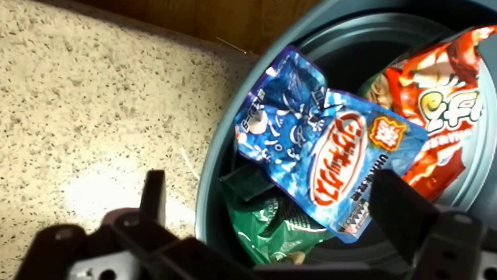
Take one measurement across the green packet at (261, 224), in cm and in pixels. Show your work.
Real size ≈ 4.6 cm
Opposite edges: (242, 245), (287, 196)
Size in pixels = sqrt((287 - 242)^2 + (245 - 196)^2) = 67 px
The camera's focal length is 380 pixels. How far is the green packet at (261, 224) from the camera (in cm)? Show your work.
Depth = focal length * real size / size in pixels = 380 * 4.6 / 67 = 26.1 cm
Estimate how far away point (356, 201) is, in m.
0.248
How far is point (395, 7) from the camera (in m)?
0.250
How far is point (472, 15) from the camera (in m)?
0.252
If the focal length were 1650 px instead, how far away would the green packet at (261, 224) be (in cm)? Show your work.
Depth = focal length * real size / size in pixels = 1650 * 4.6 / 67 = 113.3 cm
